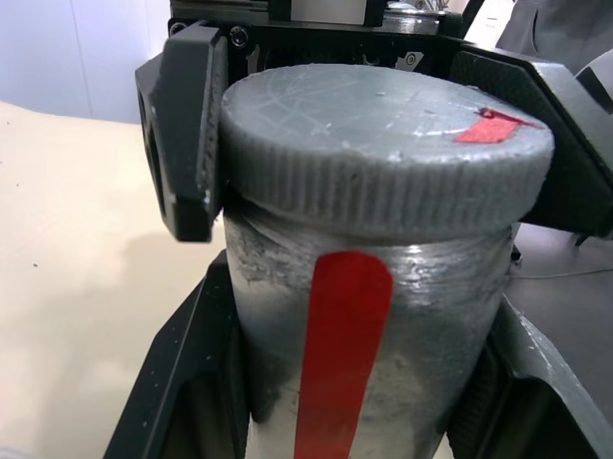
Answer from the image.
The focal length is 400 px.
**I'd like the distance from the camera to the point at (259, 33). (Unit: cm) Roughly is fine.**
9 cm

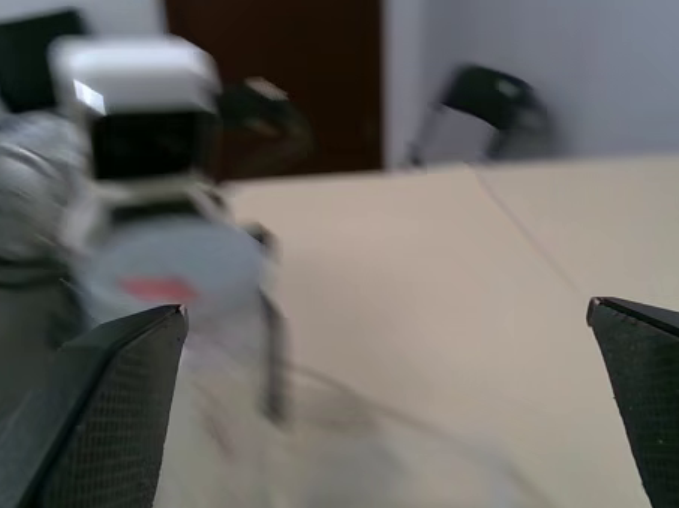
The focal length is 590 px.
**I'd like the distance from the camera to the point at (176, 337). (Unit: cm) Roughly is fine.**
10 cm

